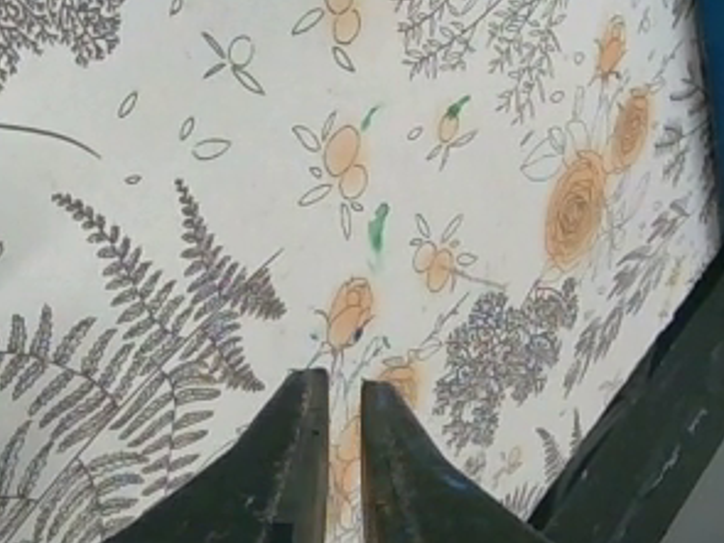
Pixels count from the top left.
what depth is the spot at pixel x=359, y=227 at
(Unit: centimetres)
24.5 cm
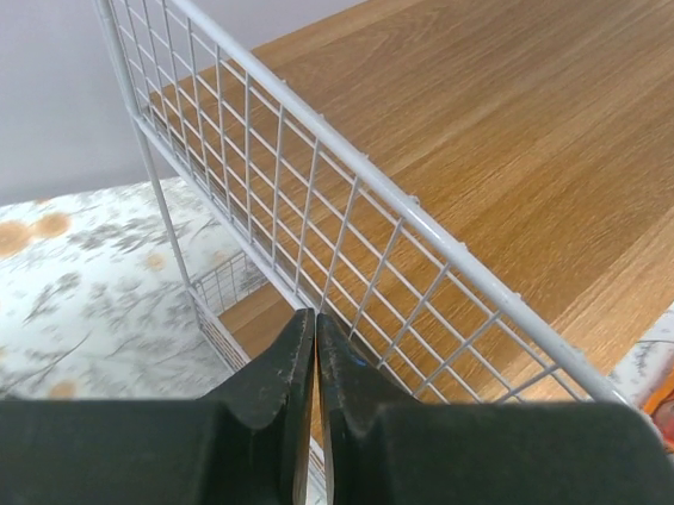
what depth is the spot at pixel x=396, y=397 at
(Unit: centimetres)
8.2 cm
